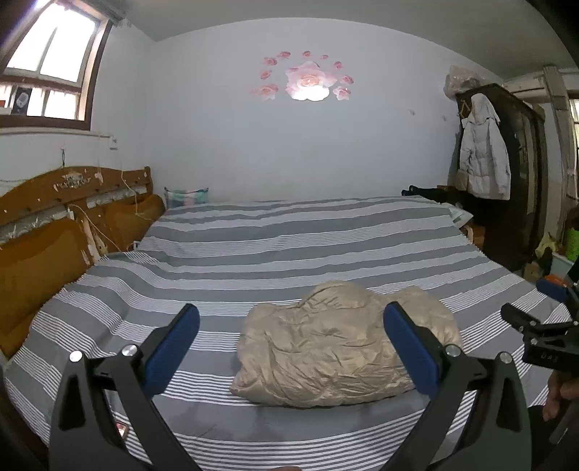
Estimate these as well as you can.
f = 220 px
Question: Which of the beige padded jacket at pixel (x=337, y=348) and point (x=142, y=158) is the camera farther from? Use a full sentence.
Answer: Between point (x=142, y=158) and the beige padded jacket at pixel (x=337, y=348), the one that lies farther from the camera is point (x=142, y=158).

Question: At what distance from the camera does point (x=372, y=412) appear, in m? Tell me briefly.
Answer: The distance between the lens and point (x=372, y=412) is 0.301 m.

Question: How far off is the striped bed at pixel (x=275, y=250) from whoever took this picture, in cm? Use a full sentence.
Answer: Relative to the camera, the striped bed at pixel (x=275, y=250) sits at a depth of 115.9 cm.

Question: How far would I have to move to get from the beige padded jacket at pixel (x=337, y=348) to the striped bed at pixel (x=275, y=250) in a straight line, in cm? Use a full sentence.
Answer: The straight-line distance between the beige padded jacket at pixel (x=337, y=348) and the striped bed at pixel (x=275, y=250) is 83.9 cm.

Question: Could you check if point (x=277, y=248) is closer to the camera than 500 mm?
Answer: No

